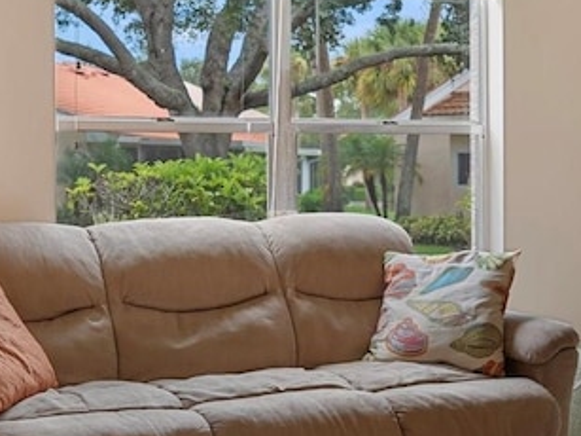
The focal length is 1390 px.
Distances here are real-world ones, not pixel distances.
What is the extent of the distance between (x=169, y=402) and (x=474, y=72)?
94.8 inches

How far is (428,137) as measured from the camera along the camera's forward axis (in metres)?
5.69

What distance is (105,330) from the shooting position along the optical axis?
444cm

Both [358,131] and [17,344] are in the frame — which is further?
[358,131]

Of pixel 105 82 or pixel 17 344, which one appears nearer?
pixel 17 344

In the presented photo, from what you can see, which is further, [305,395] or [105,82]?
[105,82]

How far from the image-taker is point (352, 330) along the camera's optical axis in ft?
15.9

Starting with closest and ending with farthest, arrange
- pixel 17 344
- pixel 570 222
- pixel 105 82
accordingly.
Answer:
1. pixel 17 344
2. pixel 105 82
3. pixel 570 222

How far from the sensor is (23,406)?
3.82m

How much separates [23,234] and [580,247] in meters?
2.55

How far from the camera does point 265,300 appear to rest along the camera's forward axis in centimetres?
477

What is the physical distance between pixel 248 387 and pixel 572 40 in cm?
250

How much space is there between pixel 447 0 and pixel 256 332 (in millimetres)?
1809

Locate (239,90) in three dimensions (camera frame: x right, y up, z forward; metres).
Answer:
(-0.19, 0.48, 5.24)

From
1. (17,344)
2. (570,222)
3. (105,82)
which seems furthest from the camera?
(570,222)

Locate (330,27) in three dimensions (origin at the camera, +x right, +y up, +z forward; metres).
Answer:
(0.15, 0.74, 5.43)

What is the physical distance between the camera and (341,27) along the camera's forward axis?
5451mm

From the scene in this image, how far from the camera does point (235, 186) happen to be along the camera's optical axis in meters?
5.22

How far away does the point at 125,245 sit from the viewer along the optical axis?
4.61 meters

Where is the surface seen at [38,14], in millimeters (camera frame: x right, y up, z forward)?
(-865, 700, 4725)

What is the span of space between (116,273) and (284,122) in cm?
108

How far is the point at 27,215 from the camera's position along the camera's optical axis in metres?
4.71

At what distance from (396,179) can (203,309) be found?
4.22 feet
